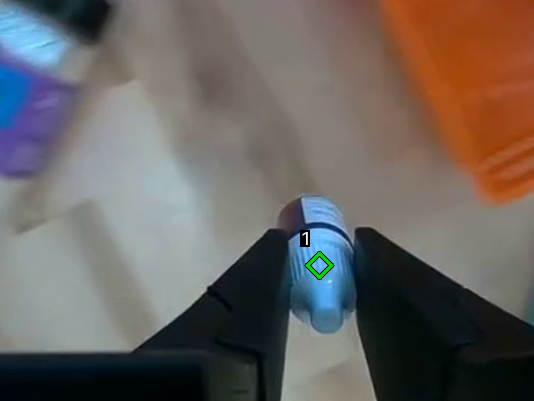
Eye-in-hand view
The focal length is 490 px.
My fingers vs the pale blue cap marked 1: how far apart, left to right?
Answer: left: 0.3 cm
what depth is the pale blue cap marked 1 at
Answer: about 9.9 cm
